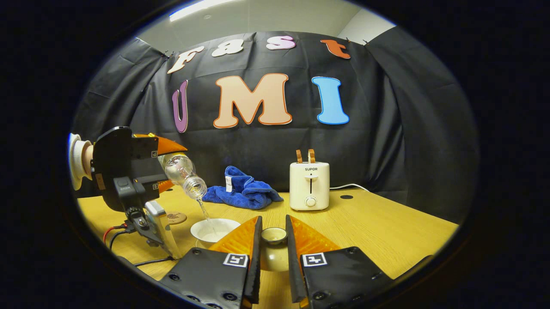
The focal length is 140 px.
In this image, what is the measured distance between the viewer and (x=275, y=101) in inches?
24.18

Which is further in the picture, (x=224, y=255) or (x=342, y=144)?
(x=342, y=144)

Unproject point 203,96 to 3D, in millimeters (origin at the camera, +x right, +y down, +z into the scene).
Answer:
(-401, -392, 627)

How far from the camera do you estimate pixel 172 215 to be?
291mm

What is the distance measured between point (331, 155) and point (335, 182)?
0.492 ft

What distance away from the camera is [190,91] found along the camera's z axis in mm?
624

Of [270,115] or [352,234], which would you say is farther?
[270,115]

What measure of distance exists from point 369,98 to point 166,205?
1.090 metres

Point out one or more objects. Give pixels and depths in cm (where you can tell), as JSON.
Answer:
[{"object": "wooden table", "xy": [386, 234]}, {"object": "tilted bottle", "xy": [182, 174]}, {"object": "sleeve cuff", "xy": [76, 161]}, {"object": "blue cloth", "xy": [242, 191]}, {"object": "teacup lid", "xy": [273, 235], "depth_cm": 11.0}, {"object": "white toaster", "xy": [310, 185], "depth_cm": 38.5}]

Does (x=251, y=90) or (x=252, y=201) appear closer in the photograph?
(x=252, y=201)

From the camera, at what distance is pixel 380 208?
0.328 metres

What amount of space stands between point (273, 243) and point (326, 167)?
0.323 metres

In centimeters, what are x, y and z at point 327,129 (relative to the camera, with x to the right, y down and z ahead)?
(24.5, -15.1, 60.5)

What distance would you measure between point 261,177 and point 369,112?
68.0cm

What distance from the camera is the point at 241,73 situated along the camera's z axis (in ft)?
2.021

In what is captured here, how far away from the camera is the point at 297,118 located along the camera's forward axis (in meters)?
0.615

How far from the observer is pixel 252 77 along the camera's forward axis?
0.616 m

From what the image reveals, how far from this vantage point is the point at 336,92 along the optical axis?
587 millimetres
